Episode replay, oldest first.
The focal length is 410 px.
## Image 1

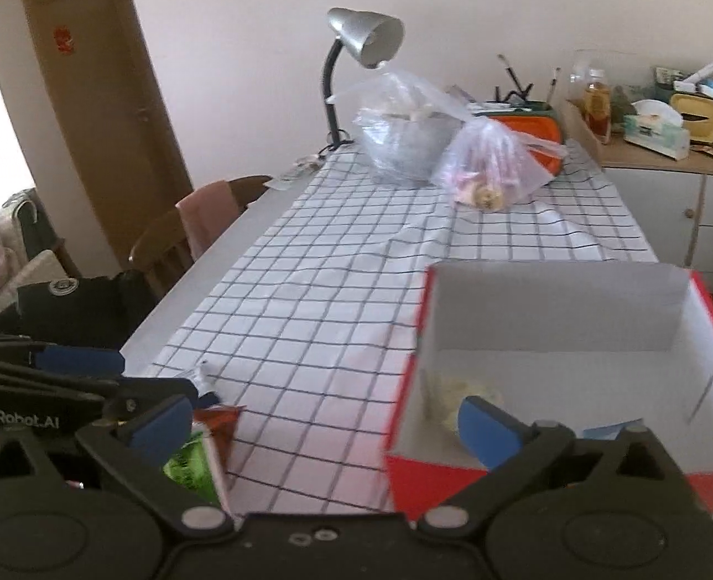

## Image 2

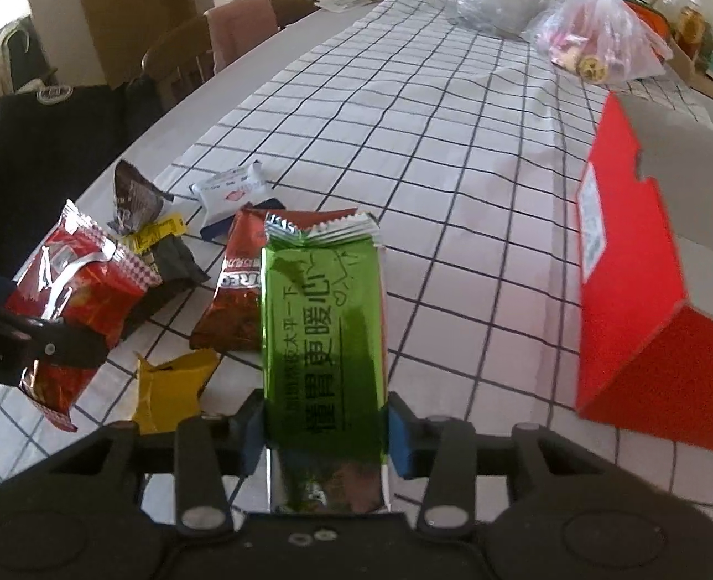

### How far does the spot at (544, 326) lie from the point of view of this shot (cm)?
24.2 cm

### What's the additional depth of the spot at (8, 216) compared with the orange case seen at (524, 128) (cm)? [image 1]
78.3 cm

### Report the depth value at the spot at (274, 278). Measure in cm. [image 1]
63.6 cm

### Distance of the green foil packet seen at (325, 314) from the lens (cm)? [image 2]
13.2 cm

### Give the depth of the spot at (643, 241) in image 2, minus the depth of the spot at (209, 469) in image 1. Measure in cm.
-13.0 cm

